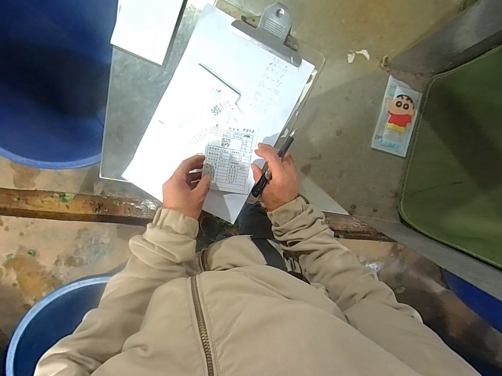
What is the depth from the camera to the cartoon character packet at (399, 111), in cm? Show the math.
Edge pixels: (406, 83), (387, 152)
Real size across the line of sight ≈ 14.2 cm
Size in the image = √((406 − 387)² + (152 − 83)²) = 72 px
Focal length ≈ 230 px
Distance from the camera = focal length × real size ÷ size in the image = 230 × 14.2 ÷ 72 = 45.4 cm
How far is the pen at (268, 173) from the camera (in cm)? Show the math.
Edge pixels: (296, 129), (252, 197)
Real size across the line of sight ≈ 14.2 cm
Size in the image = √((296 − 252)² + (197 − 129)²) = 81 px
Distance from the camera = focal length × real size ÷ size in the image = 230 × 14.2 ÷ 81 = 40.3 cm
